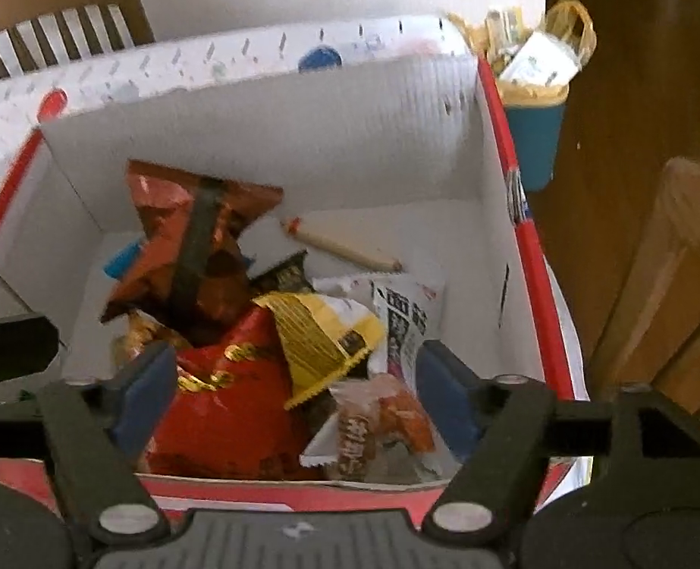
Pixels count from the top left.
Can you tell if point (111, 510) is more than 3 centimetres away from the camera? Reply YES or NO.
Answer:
YES
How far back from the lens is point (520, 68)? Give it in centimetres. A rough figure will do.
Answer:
103 centimetres
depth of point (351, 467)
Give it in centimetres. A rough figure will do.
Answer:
22 centimetres
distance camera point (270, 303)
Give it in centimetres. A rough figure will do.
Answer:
25 centimetres
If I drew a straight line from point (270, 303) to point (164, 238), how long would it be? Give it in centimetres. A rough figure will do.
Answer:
6 centimetres
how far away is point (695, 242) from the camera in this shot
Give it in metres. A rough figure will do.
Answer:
0.33 metres
